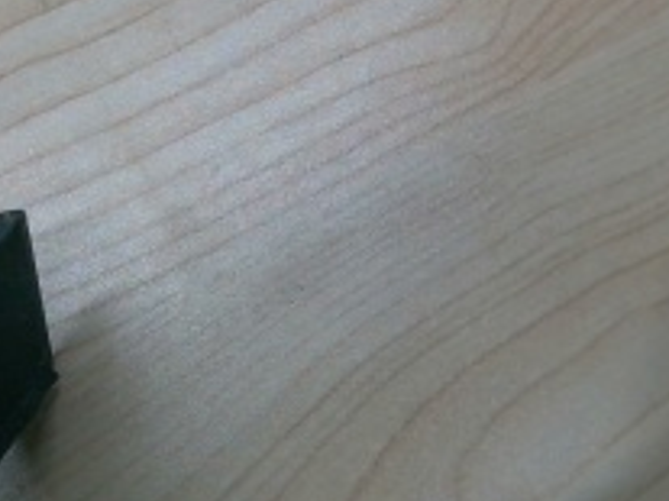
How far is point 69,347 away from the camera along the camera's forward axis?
0.099m

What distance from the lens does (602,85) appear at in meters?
0.116

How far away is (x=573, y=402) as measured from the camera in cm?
9.6

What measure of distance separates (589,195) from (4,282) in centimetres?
8.3

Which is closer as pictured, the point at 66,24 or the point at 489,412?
the point at 489,412

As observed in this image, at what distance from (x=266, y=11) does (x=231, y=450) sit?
0.073m

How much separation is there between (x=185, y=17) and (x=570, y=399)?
8.7cm

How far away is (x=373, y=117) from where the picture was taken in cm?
11.3

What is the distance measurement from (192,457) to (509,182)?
0.203 ft

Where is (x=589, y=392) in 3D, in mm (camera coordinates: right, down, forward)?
(35, 20, 96)

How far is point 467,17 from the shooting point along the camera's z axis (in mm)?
121

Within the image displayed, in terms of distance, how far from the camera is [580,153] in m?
0.111

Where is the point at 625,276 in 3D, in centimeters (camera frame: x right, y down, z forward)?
(4.3, 0.4, 10.3)

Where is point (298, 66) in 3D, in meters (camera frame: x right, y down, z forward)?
(-0.006, -0.031, 0.117)

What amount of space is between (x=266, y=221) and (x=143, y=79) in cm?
3.3

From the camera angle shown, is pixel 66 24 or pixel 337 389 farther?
pixel 66 24

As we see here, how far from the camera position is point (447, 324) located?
0.100 meters

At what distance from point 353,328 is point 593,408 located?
0.035 meters

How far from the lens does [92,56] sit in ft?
0.387

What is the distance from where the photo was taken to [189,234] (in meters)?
0.106
